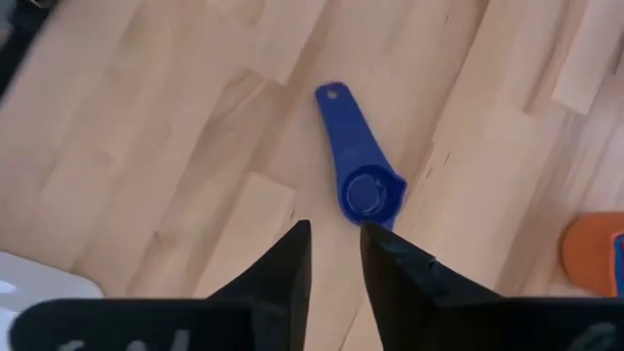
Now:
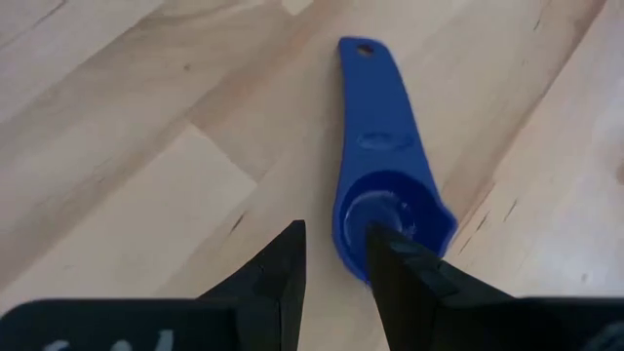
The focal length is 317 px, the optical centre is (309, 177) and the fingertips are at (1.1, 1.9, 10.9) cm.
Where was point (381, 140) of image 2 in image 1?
[354, 151]
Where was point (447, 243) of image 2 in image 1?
[402, 197]
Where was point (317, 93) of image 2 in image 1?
[311, 130]
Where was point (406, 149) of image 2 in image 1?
[369, 151]
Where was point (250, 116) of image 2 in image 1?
[280, 156]
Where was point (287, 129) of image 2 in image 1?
[301, 157]
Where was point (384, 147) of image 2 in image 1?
[356, 154]
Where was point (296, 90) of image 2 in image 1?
[299, 132]
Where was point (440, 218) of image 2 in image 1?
[397, 183]
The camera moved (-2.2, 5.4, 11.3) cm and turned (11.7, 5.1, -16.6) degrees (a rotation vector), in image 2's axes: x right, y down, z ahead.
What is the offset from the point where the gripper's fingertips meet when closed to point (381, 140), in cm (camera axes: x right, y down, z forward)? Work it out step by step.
In image 1: (354, 151)
Lens distortion: small
With the camera's turn undone = (354, 151) rotated by (-11.7, -5.1, 16.6) degrees = (322, 225)
Parallax in y = 225 - 140 = 85 px
Pixels from centre = 225 - 177 = 48 px
Depth = (focal length · move down - pixels from centre · move ahead) / parallax = (317 · 5.4 - 48 · 11.3) / 85 = (1711.8 - 542.4) / 85 = 1169.4 / 85 = 13.8 cm
Right of the camera = (x - centre x) · depth / focal length = (381 - 309) · 13.8 / 317 = 3.1 cm
Down from the camera = (y - centre y) · depth / focal length = (140 - 177) · 13.8 / 317 = -1.6 cm
From the fingertips = (right, down, depth) - fingertips = (3.1, -1.6, 13.8) - (1.1, 1.9, 10.9) = (2.0, -3.5, 2.9) cm
Would the fingertips close on that exact spot? no
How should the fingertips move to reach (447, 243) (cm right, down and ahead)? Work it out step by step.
In image 1: (402, 197)
Lens distortion: small
With the camera's turn undone = (402, 197) rotated by (-11.7, -5.1, 16.6) degrees = (356, 284)
Parallax in x = 356 - 447 = -91 px
Pixels from centre = 356 - 309 = 47 px
Depth = (focal length · move right - pixels from centre · move ahead) / parallax = (317 · (-2.2) - 47 · 11.3) / (-91) = (-697.4 - 531.1) / (-91) = -1228.5 / (-91) = 13.5 cm
Right of the camera = (x - centre x) · depth / focal length = (447 - 309) · 13.5 / 317 = 5.9 cm
Down from the camera = (y - centre y) · depth / focal length = (243 - 177) · 13.5 / 317 = 2.8 cm
From the fingertips = (right, down, depth) - fingertips = (5.9, 2.8, 13.5) - (1.1, 1.9, 10.9) = (4.8, 0.9, 2.6) cm
Would the fingertips close on that exact spot? no
